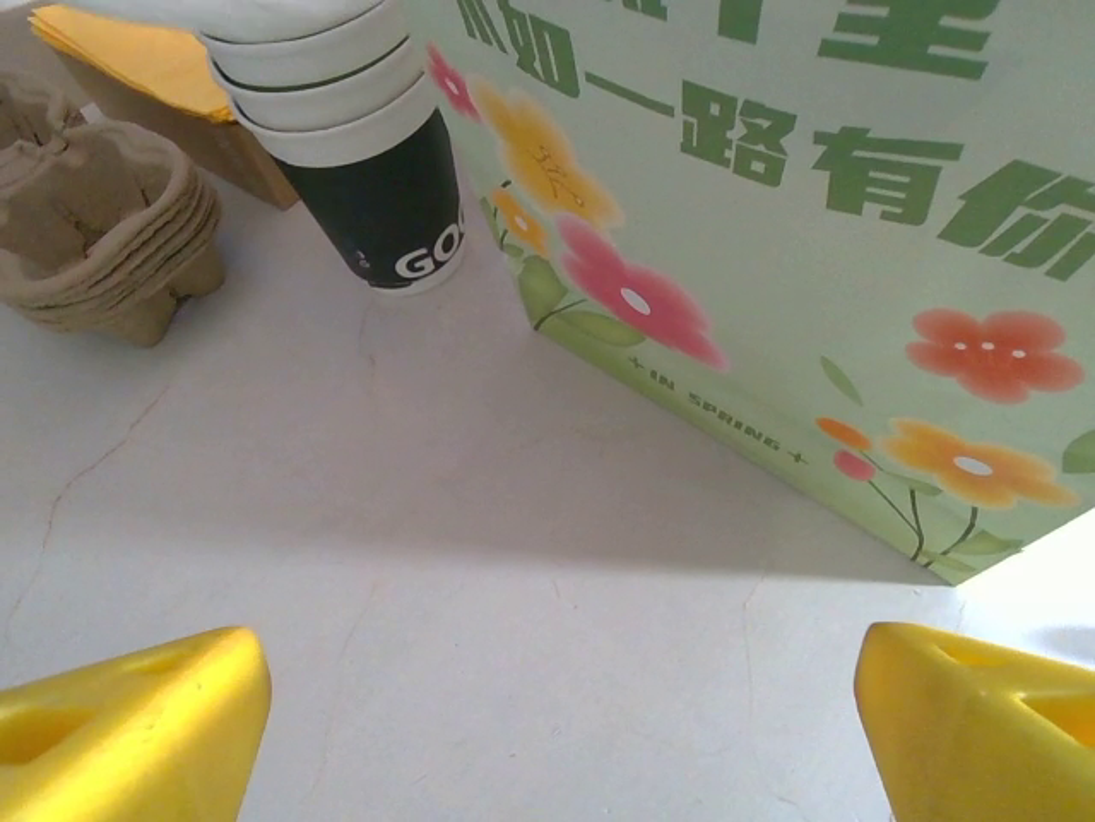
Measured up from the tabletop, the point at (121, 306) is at two inches.
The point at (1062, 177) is seven inches above the tabletop.
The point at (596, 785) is zero inches above the tabletop.
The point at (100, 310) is two inches above the tabletop.
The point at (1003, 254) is seven inches above the tabletop.
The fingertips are six inches off the tabletop.
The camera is ten inches above the tabletop.
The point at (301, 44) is six inches above the tabletop.
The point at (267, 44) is six inches above the tabletop.
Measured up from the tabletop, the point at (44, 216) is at two inches.
